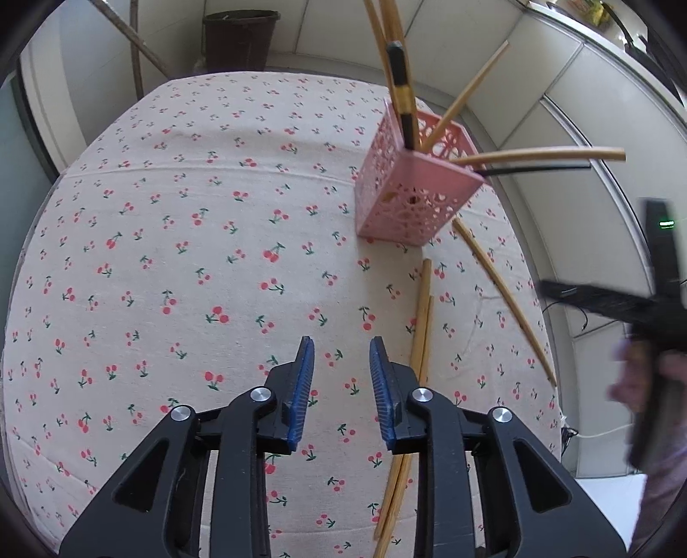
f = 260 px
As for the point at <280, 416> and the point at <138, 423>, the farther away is the point at <138, 423>.
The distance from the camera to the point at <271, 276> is 194 mm.
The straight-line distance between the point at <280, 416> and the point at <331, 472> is 118 mm.
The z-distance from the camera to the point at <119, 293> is 151 mm.
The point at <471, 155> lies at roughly 173 mm from the camera.
